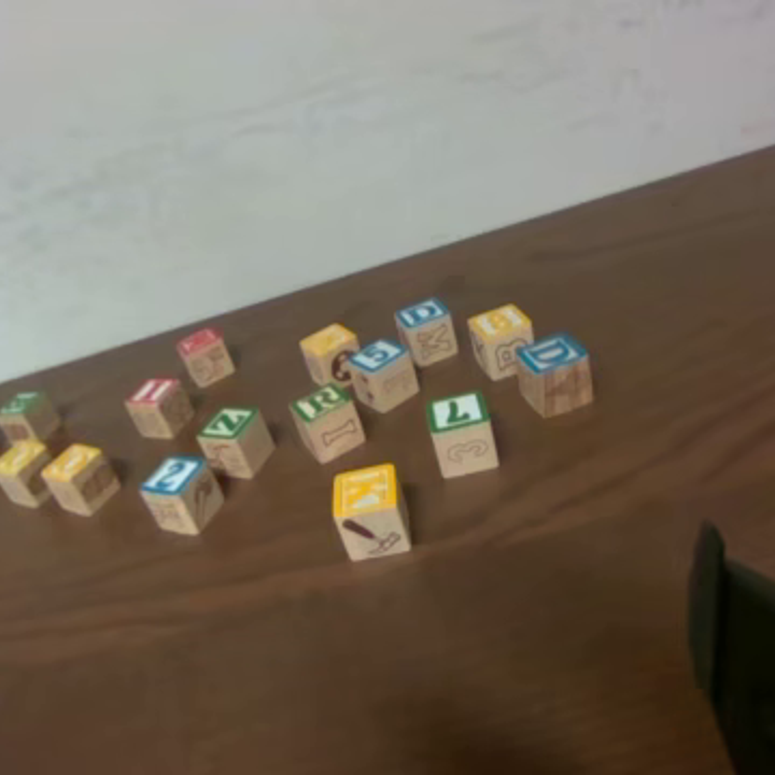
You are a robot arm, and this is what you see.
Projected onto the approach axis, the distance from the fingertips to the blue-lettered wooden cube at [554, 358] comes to 10.8 in.
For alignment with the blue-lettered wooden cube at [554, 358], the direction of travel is right.
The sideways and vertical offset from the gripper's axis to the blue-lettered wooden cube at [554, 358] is 4.8 in to the right and 2.8 in down.
